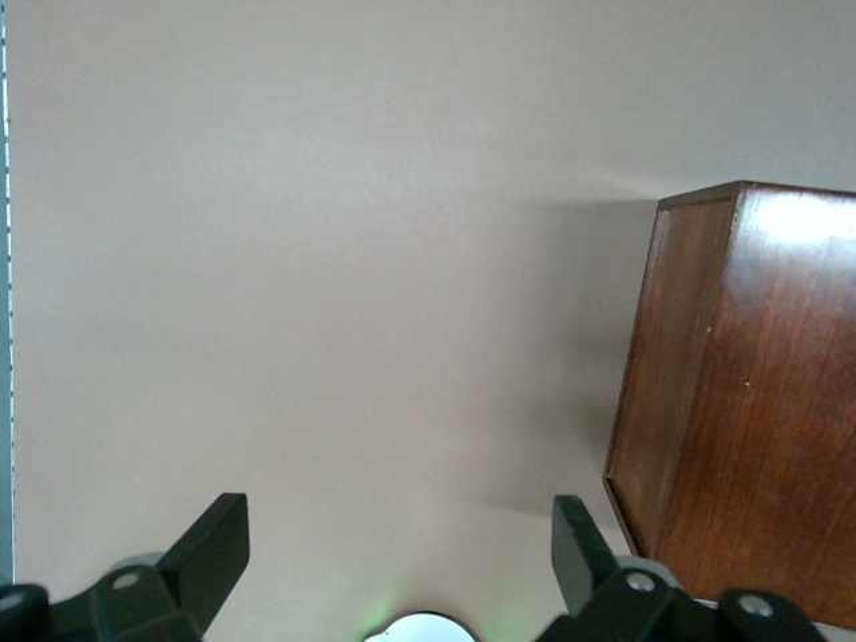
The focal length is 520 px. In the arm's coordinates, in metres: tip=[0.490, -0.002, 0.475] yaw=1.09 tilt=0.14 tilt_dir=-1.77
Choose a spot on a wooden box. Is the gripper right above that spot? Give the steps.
Wooden box: at (729, 478)
Spot straight below the gripper: (478, 327)
Error right in the image ≈ 0.213 m
Error up in the image ≈ -0.095 m
Image right, in the arm's axes = (cos(yaw), sin(yaw)) = (cos(1.09), sin(1.09)) = (0.462, 0.887)
Image up, in the arm's axes = (-sin(yaw), cos(yaw)) = (-0.887, 0.462)
Move = error right × image right + error up × image up = 0.213 × (0.462, 0.887) + (-0.095) × (-0.887, 0.462) = (0.183, 0.145) m
New position = tip + move = (0.490, -0.002) + (0.183, 0.145) = (0.673, 0.143) m
Distance to move = √(0.183² + 0.145²) = 0.233 m
Lined up (within 0.02 m)? 0.233 ≥ 0.02, so no
